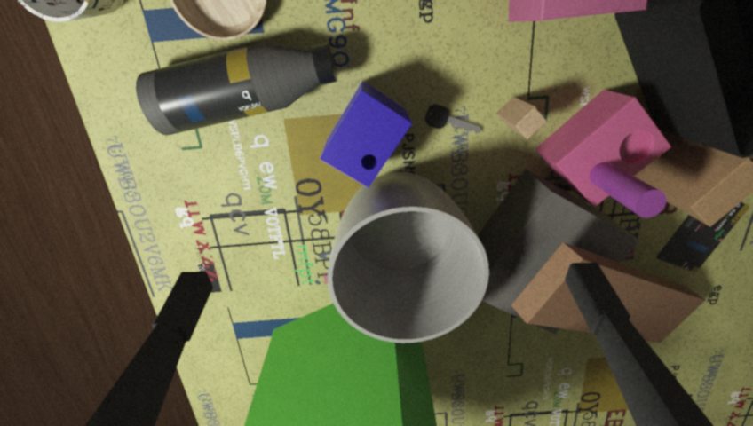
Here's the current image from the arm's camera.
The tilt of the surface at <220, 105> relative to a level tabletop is 23 degrees.
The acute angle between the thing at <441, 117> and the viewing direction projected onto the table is 69 degrees.
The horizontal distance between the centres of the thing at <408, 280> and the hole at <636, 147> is 8.4 inches.
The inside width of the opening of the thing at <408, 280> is 4.7 inches.
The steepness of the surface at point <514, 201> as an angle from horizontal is 90 degrees.
